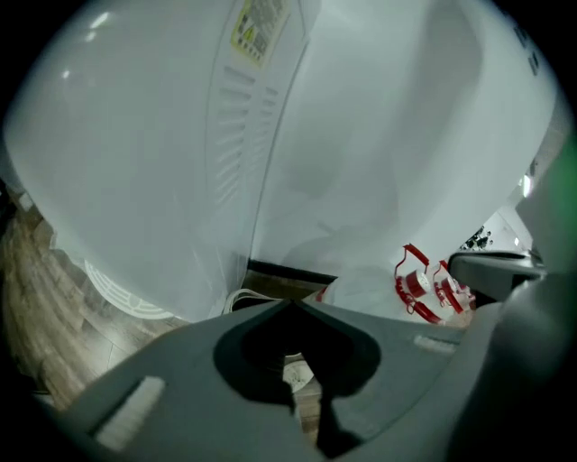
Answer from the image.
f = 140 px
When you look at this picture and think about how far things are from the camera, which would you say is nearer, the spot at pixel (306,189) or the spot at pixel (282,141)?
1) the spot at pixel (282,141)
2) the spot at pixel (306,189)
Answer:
1
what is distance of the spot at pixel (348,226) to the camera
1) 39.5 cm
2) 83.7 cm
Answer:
1
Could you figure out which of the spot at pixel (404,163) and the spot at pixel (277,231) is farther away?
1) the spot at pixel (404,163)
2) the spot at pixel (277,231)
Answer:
2
